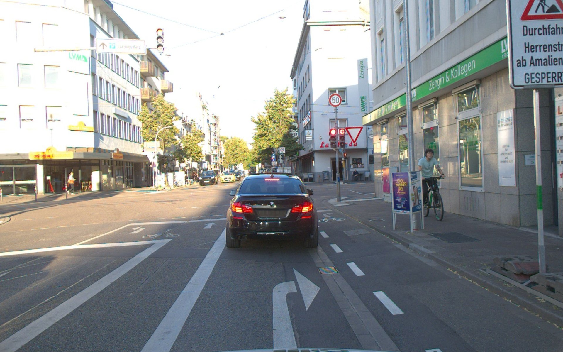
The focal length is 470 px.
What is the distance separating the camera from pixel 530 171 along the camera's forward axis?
986 centimetres

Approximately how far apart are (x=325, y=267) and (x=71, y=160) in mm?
36753

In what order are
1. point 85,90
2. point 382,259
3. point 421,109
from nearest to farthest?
1. point 382,259
2. point 421,109
3. point 85,90

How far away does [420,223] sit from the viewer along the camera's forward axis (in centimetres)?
1158

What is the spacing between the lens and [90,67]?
39461 mm

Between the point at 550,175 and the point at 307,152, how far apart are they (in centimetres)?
4875

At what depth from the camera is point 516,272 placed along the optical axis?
5537 millimetres

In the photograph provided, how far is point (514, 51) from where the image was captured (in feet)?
17.3

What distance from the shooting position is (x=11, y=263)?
8368 mm

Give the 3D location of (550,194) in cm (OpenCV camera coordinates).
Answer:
(549, 42, 985)

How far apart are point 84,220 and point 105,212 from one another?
257cm

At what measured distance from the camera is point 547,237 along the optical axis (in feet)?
27.9

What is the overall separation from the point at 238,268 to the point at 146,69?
53.0 m

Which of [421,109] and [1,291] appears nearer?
[1,291]

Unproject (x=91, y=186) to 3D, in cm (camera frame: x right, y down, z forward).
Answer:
(-1703, 110, 4132)

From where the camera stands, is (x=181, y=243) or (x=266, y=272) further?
(x=181, y=243)

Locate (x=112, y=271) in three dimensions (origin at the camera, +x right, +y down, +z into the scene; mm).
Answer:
(-2763, 1489, 7527)

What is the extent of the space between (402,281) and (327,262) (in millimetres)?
2033

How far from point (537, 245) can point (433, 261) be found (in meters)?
1.85

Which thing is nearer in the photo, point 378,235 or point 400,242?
point 400,242

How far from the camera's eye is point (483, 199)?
11537 millimetres

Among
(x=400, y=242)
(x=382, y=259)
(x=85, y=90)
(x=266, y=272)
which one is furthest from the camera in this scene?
(x=85, y=90)

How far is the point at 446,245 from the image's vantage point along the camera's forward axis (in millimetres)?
8268
